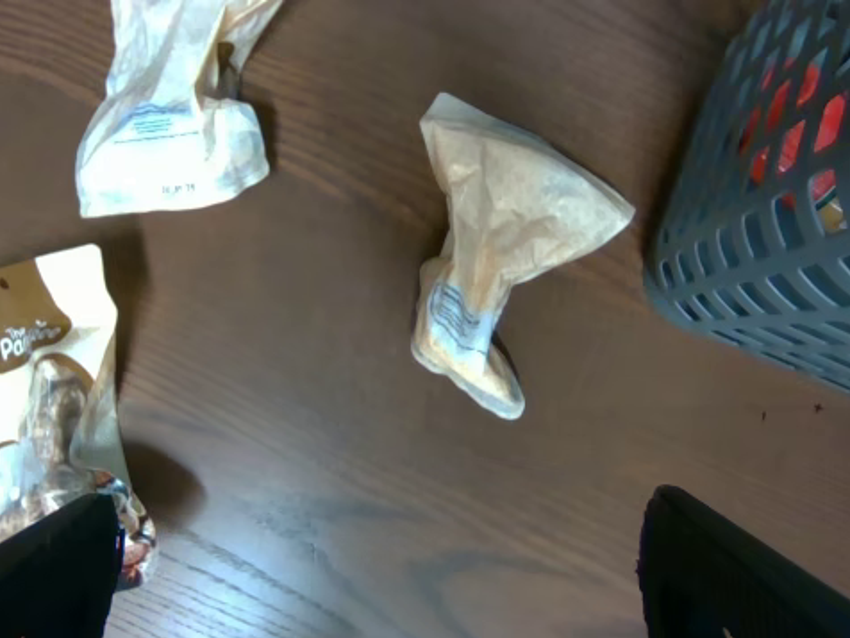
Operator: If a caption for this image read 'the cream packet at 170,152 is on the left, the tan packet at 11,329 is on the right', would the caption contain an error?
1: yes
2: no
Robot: 1
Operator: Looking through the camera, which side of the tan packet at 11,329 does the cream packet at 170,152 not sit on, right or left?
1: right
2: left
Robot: 2
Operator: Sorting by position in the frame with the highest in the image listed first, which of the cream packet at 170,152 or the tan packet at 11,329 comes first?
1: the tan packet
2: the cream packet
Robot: 2
